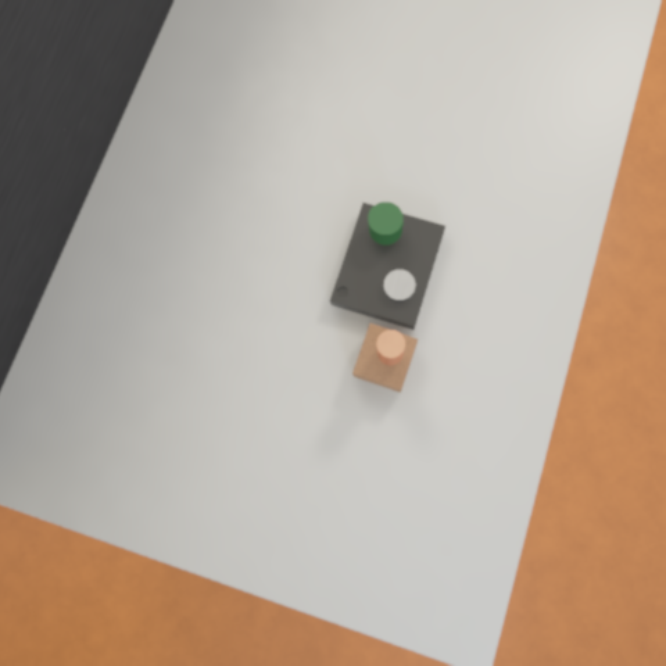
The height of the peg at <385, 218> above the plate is 3.9 centimeters.
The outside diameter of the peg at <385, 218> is 4.8 centimeters.
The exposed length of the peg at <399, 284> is 1.1 centimeters.
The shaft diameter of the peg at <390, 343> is 3.5 centimeters.
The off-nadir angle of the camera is 12 deg.
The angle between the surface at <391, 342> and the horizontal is 0 deg.
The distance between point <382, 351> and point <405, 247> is 18.6 centimeters.
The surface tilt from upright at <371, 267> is 90 deg.
